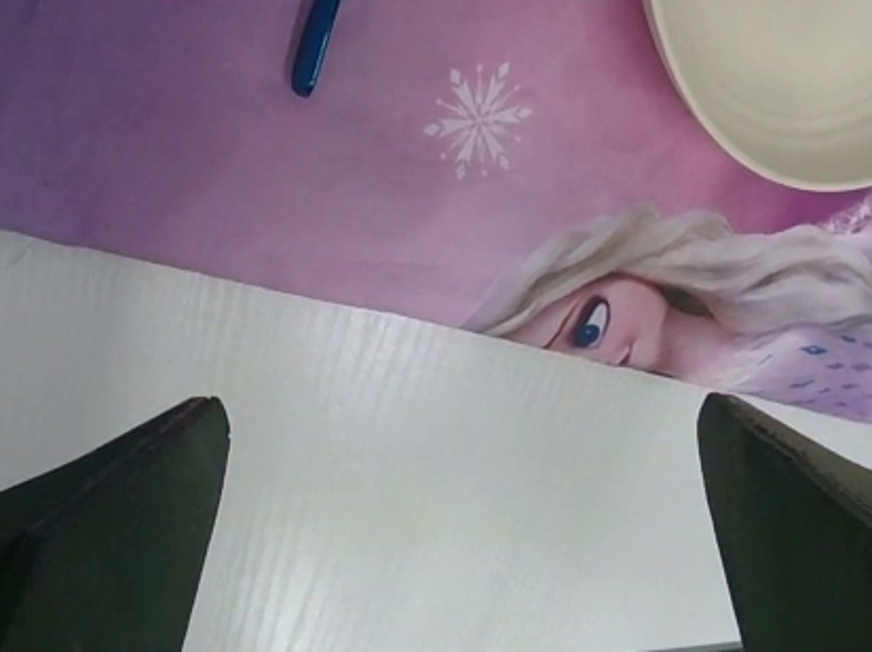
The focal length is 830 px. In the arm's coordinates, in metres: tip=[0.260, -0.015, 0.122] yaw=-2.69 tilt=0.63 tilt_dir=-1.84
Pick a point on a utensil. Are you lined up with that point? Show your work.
Utensil: pixel (319, 24)
Where the gripper would land if lowered straight down: (303, 243)
Gap right in the image ≈ 0.008 m
Gap up in the image ≈ 0.060 m
Image right, in the arm's axes = (cos(yaw), sin(yaw)) = (cos(-2.69), sin(-2.69)) = (-0.900, -0.436)
Image up, in the arm's axes = (-sin(yaw), cos(yaw)) = (0.436, -0.900)
Move = gap right * image right + gap up * image up = 0.008 * (-0.900, -0.436) + 0.060 * (0.436, -0.900) = (0.019, -0.057) m
Target = tip + move = (0.260, -0.015) + (0.019, -0.057) = (0.279, -0.072) m
Distance to move = sqrt(0.019^2 + (-0.057)^2) = 0.060 m
Lined up (within 0.02 m)? 0.060 >= 0.02, so no
